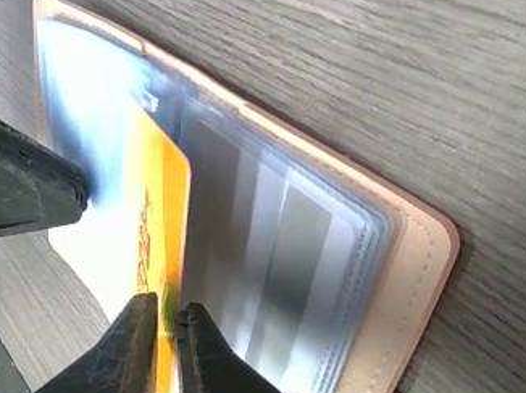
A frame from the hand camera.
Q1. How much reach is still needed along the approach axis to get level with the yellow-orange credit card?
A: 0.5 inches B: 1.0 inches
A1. B: 1.0 inches

